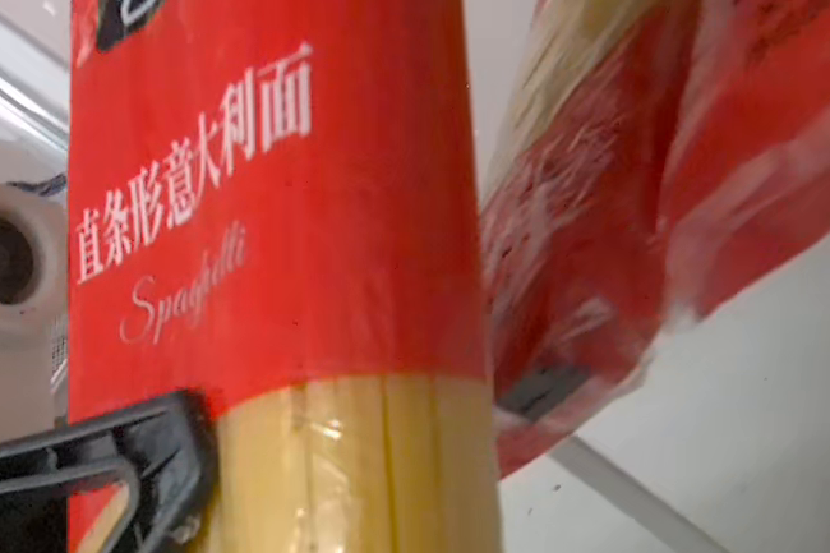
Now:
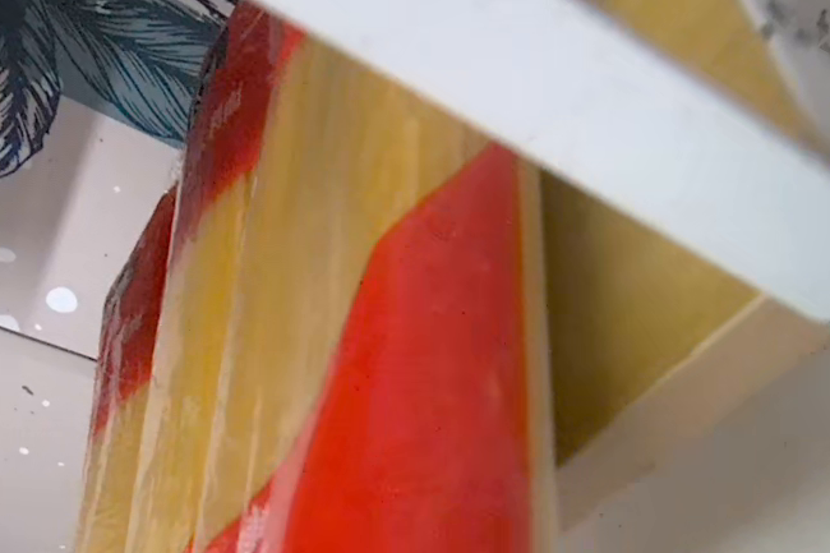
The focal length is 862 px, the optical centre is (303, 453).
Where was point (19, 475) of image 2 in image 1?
hidden
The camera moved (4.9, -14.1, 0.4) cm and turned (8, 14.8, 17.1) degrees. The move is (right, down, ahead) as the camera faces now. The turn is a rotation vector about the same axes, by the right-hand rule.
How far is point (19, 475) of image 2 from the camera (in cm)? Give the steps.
Same point in image 1: hidden, so can't triangulate
Depth ≈ 79.4 cm
